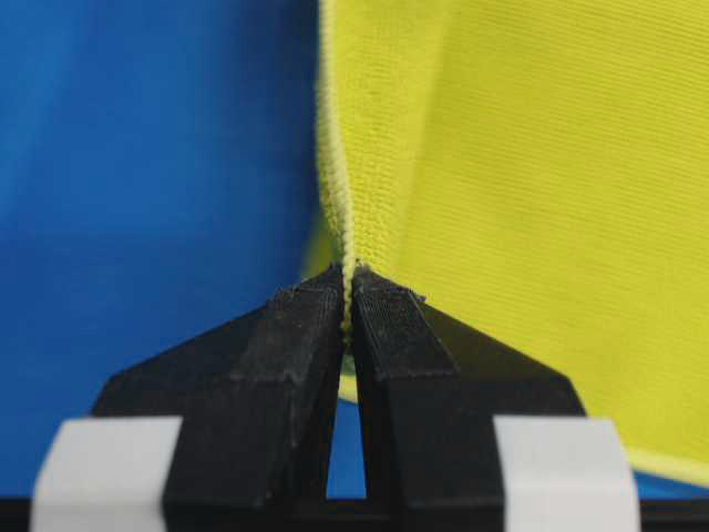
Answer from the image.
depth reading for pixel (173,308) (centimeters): 21.4
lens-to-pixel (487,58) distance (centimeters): 21.6
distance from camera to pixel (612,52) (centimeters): 21.7
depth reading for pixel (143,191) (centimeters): 22.3
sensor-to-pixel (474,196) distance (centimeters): 20.7
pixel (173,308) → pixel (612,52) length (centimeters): 15.6
